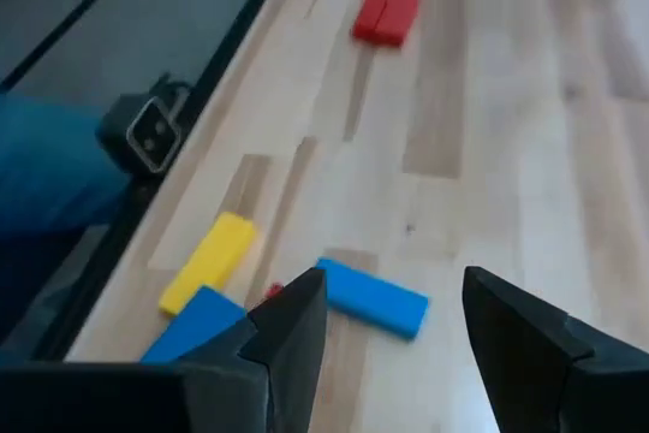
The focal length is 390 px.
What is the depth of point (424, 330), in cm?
24.1
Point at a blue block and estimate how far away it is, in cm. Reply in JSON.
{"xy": [365, 296], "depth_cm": 23.8}
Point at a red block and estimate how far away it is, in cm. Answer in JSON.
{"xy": [370, 23], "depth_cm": 39.7}
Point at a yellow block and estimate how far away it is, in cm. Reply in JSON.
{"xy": [221, 250], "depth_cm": 25.7}
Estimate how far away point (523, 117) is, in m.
0.34
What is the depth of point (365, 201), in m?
0.29
